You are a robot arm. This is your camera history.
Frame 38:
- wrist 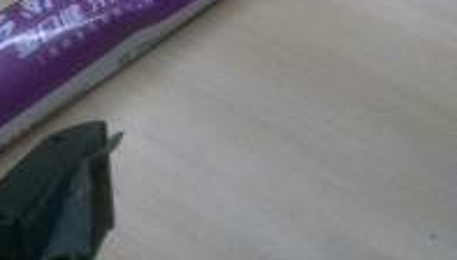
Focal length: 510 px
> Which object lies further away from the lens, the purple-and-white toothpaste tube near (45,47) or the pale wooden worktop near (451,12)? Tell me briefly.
The pale wooden worktop sits farther back.
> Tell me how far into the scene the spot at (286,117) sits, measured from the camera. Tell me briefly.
Somewhere near 15.5 centimeters.
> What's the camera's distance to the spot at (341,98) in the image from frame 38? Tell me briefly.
Its depth is about 15.7 centimeters.
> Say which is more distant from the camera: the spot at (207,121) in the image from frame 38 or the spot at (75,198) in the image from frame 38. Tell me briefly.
the spot at (207,121) in the image from frame 38
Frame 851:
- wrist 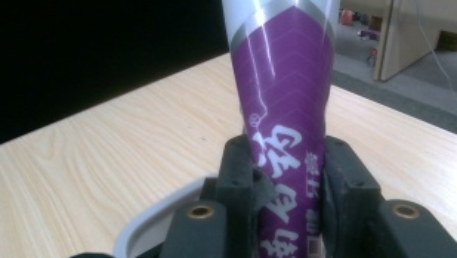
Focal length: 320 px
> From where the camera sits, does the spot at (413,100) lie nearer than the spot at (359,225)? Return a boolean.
false
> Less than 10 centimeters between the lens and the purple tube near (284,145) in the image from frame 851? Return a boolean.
true
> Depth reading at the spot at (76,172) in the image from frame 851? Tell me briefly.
Depth: 37.1 centimeters.
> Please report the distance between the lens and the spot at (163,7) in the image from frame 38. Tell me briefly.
Around 15.6 centimeters.
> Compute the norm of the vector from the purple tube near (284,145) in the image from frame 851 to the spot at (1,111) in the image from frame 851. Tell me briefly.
~60.6 centimeters
